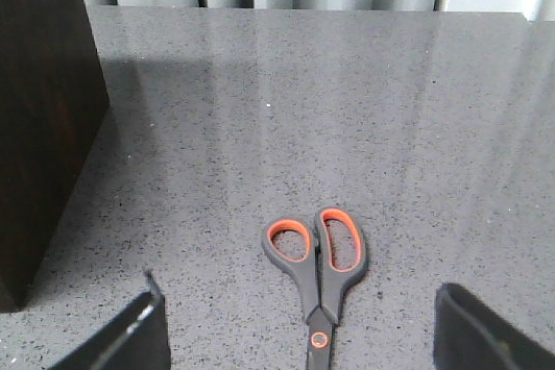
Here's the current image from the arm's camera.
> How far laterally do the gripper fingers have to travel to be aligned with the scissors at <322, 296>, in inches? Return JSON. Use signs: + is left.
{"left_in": -0.6}
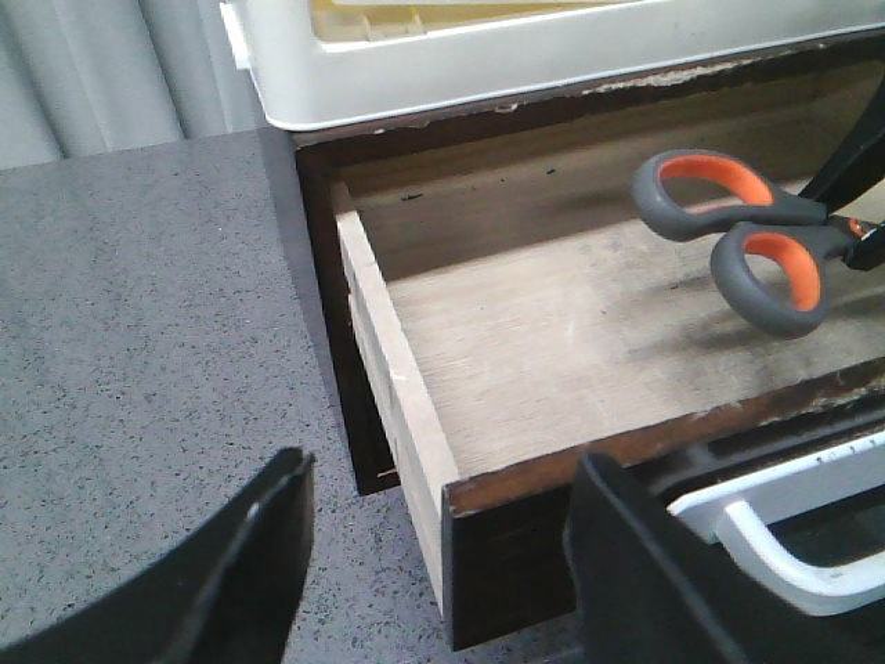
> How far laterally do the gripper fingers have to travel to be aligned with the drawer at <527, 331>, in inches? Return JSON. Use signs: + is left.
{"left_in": -1.6}
